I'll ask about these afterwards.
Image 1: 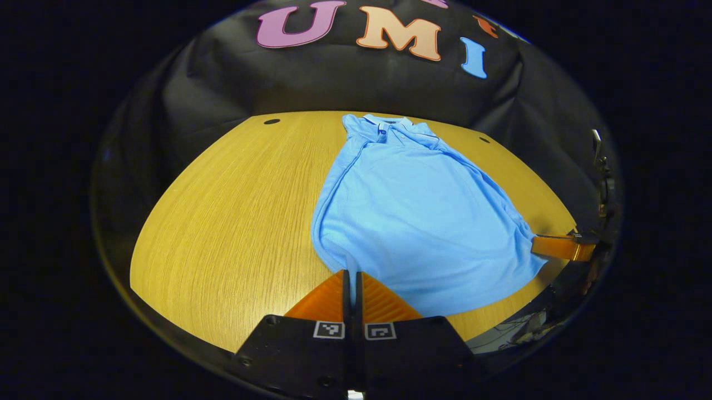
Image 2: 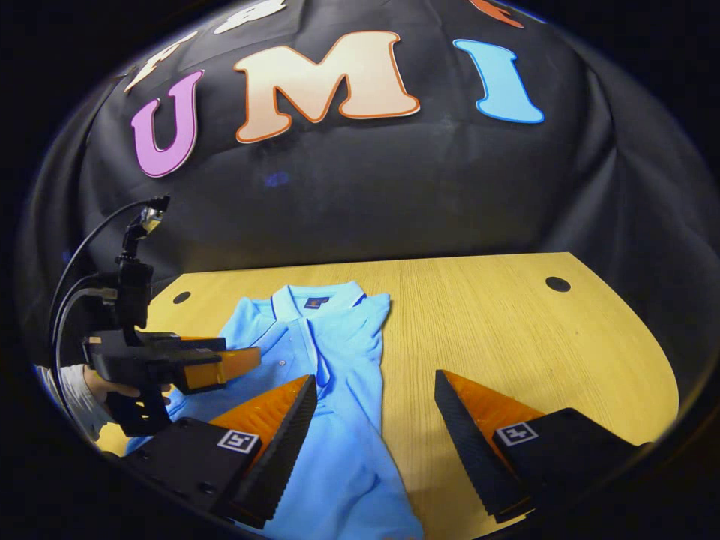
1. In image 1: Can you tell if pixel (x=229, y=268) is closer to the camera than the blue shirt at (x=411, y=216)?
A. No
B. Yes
B
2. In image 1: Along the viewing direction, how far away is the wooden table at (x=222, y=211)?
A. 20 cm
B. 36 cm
A
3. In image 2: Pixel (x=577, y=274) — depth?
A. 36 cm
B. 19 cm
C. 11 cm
A
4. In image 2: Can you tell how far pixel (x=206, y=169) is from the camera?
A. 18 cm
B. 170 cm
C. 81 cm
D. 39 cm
D
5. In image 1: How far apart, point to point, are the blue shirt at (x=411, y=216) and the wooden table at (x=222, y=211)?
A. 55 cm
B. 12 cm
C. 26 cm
C
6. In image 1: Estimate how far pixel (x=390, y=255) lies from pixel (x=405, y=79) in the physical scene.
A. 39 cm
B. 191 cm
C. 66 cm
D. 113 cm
C
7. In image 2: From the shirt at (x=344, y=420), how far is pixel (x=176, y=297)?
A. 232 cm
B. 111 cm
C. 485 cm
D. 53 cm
D
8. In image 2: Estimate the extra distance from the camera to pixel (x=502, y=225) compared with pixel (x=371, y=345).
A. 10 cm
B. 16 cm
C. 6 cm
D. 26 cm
B
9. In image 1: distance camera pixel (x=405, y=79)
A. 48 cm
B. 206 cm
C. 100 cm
A
